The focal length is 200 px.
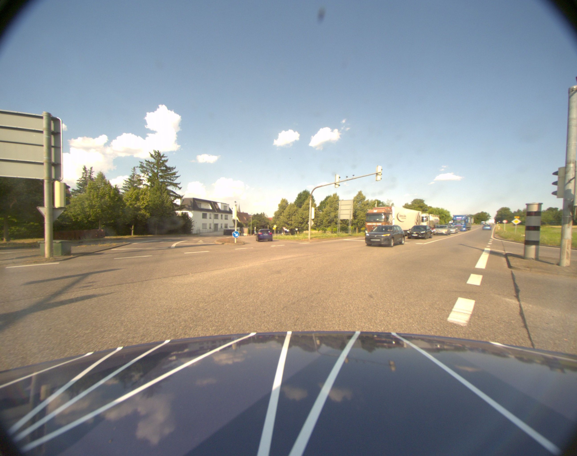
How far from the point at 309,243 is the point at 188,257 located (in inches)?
428

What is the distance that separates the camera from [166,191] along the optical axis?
124ft

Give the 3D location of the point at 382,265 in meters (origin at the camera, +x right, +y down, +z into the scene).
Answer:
(4.01, 1.50, 8.75)

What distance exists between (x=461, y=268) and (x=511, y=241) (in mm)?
18555

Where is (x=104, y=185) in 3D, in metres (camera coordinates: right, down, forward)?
(-23.61, -5.69, 25.79)

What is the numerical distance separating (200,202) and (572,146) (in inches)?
2457

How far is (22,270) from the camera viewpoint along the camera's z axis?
749 cm

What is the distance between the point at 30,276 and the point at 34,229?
27.7m

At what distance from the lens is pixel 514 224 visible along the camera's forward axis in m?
26.2

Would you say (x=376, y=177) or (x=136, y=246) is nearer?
(x=376, y=177)

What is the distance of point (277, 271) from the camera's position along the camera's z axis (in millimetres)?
7525

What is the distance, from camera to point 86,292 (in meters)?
5.15

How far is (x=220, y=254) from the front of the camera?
1173 centimetres

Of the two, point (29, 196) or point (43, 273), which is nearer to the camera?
point (43, 273)

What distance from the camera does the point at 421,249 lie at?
14.7m

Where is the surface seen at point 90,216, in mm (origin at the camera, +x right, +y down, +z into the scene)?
(-24060, -1662, 24539)

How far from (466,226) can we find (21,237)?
248ft

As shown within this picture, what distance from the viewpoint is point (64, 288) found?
548 cm

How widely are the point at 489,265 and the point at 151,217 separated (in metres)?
42.1

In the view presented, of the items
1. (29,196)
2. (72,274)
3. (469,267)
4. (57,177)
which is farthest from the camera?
(29,196)

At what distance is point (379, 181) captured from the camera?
15.8m

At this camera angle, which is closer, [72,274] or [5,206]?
[72,274]

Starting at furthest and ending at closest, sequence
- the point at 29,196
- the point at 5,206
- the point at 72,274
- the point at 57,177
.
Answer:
the point at 29,196 → the point at 5,206 → the point at 57,177 → the point at 72,274
